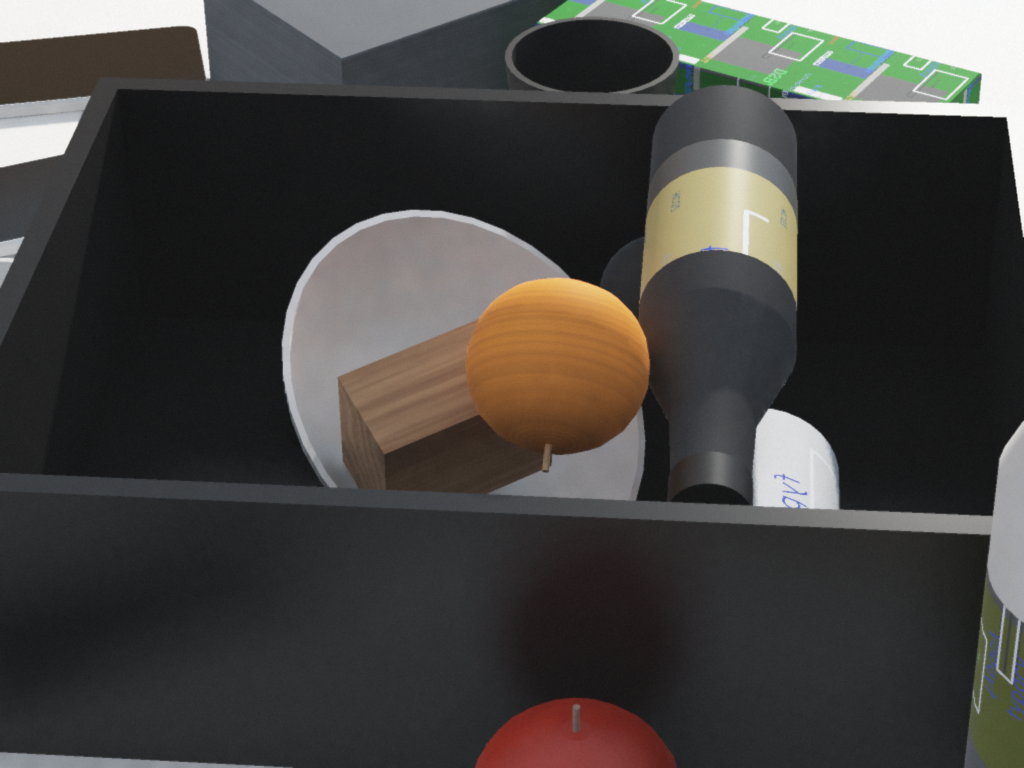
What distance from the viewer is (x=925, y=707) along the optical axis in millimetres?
905

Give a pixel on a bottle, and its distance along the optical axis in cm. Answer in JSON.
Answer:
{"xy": [719, 283], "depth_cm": 96.2}

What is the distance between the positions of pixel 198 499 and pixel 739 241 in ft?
0.772

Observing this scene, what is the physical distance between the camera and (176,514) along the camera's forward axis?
34.92 inches

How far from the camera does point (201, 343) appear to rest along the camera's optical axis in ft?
3.855

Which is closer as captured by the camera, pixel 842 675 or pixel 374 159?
pixel 842 675

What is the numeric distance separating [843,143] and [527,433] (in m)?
0.252

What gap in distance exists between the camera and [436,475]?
99.5 centimetres

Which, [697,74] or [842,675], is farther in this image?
[697,74]

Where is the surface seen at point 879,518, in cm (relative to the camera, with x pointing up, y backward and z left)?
(-4.5, -86.9, -12.2)

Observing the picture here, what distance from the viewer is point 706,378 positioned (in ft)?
3.084

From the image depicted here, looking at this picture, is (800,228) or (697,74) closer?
(800,228)

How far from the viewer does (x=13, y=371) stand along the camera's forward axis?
98.1 cm

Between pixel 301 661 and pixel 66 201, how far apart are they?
0.784ft

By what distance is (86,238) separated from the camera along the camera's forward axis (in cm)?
108.4

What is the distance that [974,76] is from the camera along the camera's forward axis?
1232 millimetres

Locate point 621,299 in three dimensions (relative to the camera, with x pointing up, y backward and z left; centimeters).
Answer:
(3.5, -107.1, -4.5)

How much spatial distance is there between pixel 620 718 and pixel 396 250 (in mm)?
266
